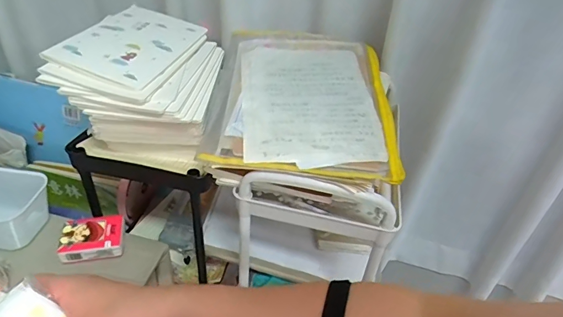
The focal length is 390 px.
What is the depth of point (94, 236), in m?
0.497
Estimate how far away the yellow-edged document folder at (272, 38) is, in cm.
58.4
